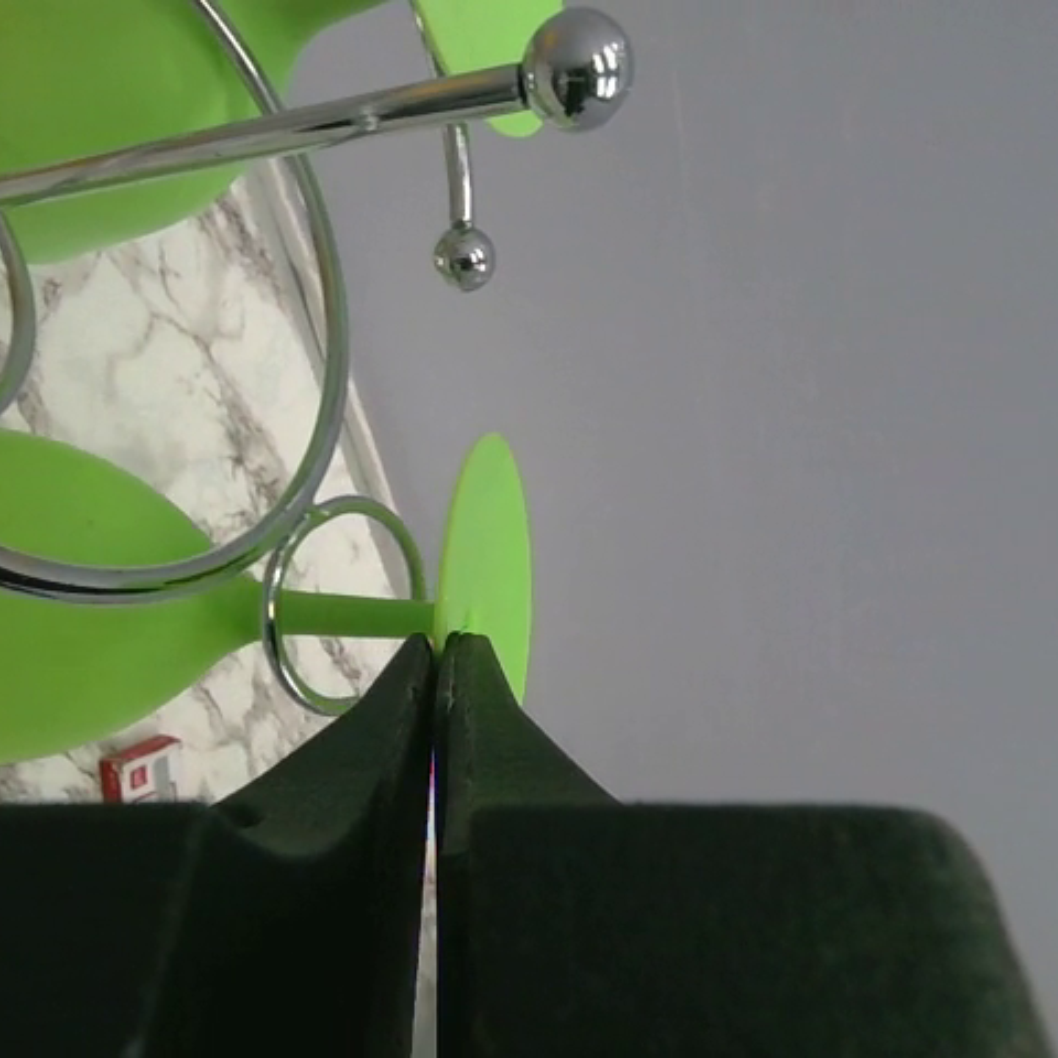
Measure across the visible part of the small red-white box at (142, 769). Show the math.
Physical size ≈ 3.7 cm
Edge pixels: (100, 769), (177, 769)
Size in the image = 177 − 100 = 77 px
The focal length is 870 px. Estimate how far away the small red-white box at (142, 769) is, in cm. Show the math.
Distance from the camera = focal length × physical size ÷ size in the image = 870 × 3.7 ÷ 77 = 41.8 cm
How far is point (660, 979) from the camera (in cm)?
3.0
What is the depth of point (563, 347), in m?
0.526
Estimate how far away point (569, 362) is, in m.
0.530
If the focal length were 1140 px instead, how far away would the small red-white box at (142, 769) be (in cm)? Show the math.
Distance from the camera = focal length × physical size ÷ size in the image = 1140 × 3.7 ÷ 77 = 54.8 cm
